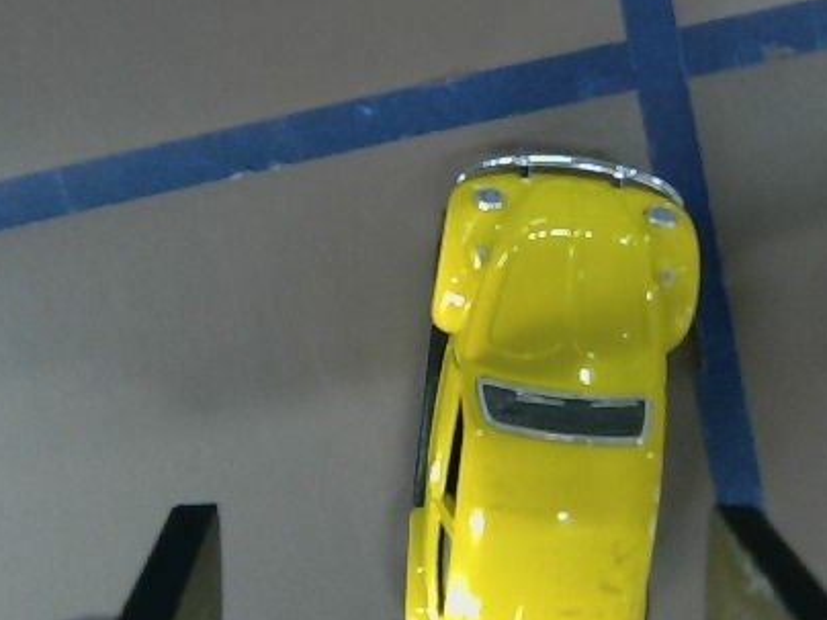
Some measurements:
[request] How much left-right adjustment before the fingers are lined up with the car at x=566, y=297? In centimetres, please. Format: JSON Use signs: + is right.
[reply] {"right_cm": 1.9}
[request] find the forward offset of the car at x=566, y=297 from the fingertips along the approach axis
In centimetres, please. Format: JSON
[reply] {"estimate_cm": 1.2}
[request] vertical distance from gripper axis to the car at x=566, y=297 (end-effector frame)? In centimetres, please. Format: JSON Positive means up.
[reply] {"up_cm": 3.9}
